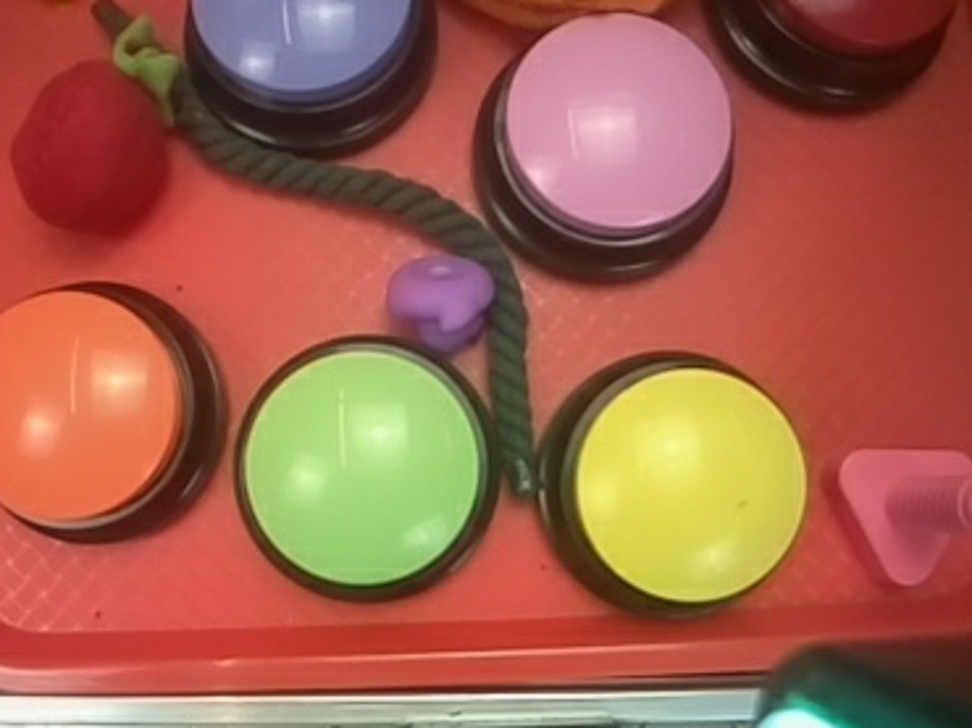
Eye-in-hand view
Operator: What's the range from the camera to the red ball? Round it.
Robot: 25 centimetres.
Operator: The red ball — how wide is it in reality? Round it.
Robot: 4 centimetres.
